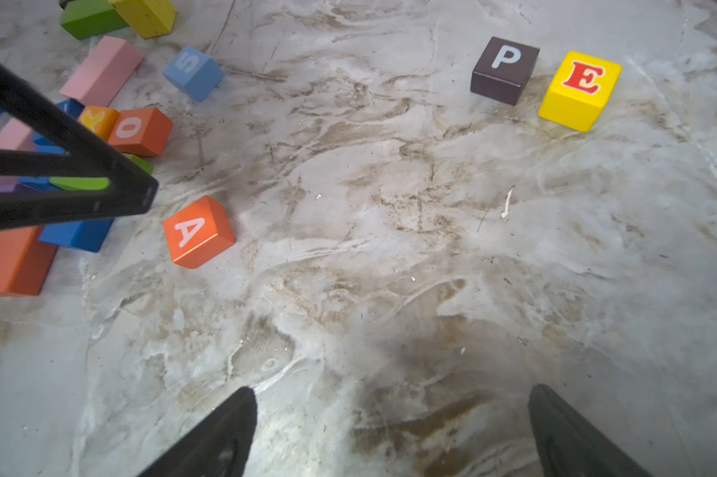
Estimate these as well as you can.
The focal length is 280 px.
1. Measured horizontally, which is nearer the right border of the photo: the yellow block at (586, 76) or the long green block at (90, 17)?
a: the yellow block
b: the long green block
a
2. Panning which way, left or right, would be sensible if you want the long green block at (90, 17) centred in the shot?
a: left
b: right
a
